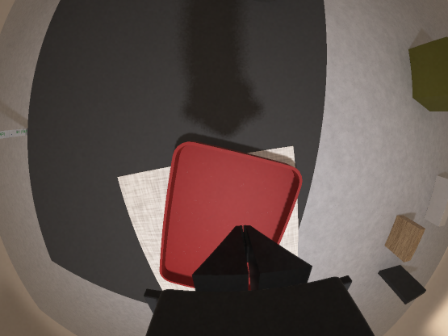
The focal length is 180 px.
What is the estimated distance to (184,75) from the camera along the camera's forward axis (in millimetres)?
289

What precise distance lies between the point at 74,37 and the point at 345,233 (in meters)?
1.815

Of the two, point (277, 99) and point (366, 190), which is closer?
point (277, 99)

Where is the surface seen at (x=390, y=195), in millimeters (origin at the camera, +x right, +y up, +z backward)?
(1430, -221, -1089)

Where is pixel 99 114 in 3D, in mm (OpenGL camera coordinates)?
(-256, 112, -303)

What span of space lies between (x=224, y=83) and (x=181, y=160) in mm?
155

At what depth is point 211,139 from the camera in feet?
1.017

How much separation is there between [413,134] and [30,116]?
93.74 inches

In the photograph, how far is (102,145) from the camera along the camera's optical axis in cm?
31.6

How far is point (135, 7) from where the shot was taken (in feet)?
0.838

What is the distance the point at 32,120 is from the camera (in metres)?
0.304

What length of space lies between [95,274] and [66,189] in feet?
0.897

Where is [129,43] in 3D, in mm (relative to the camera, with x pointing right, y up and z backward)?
(-193, 255, -274)

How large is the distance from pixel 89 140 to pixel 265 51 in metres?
0.394

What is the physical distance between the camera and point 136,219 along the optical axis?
34.3 cm

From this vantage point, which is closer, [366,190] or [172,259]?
[172,259]

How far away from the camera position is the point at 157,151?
316 millimetres

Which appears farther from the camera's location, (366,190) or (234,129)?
(366,190)

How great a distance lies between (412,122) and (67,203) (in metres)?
2.247

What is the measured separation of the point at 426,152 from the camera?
3.276 ft

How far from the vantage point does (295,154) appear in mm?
311
